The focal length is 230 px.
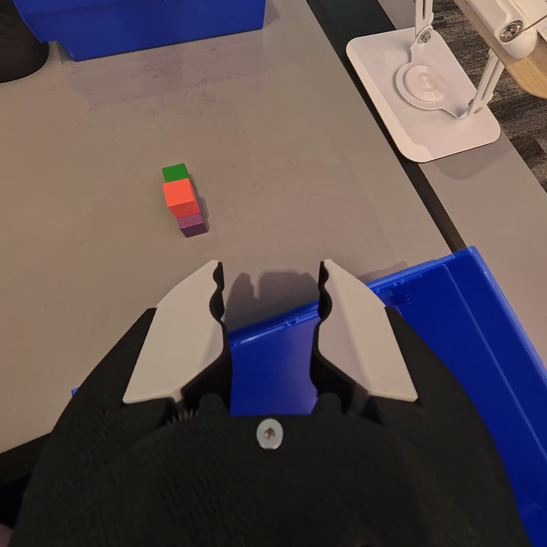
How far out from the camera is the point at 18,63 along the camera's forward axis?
0.921 ft

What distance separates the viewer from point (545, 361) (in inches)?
10.31

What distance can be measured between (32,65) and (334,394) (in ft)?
1.606

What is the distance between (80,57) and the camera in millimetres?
299

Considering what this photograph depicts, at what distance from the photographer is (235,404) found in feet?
0.730

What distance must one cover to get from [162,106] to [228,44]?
0.468 ft

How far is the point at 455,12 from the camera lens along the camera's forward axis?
5.058ft

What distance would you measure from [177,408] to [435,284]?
0.717 ft

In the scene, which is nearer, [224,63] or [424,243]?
[424,243]

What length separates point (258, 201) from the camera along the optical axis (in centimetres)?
27.8

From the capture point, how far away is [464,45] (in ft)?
4.818

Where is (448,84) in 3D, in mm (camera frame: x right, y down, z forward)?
(258, -278, 338)

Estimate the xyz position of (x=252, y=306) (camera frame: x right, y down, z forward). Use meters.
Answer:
(-0.023, 0.036, 0.248)

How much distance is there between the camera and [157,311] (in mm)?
90

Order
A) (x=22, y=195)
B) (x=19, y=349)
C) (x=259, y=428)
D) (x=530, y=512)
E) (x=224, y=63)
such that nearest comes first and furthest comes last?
(x=259, y=428) → (x=530, y=512) → (x=19, y=349) → (x=22, y=195) → (x=224, y=63)

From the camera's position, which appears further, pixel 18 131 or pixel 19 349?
pixel 18 131

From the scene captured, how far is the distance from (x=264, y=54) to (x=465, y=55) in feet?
6.434
